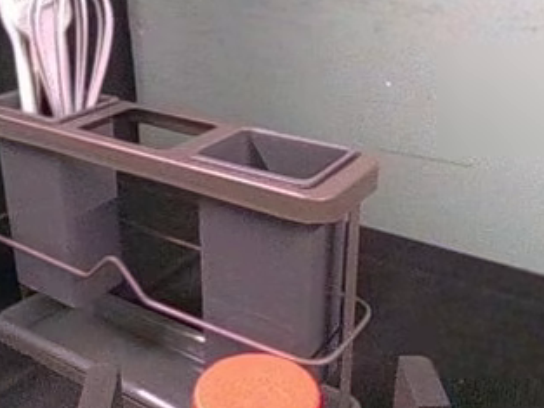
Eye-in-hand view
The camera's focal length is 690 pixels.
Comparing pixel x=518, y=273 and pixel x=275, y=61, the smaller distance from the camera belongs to pixel x=518, y=273.
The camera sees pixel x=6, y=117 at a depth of 36.5 centimetres.
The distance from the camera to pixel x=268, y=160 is 34.4 centimetres.
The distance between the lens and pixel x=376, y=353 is 45.0 centimetres.
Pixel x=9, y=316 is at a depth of 44.1 centimetres.
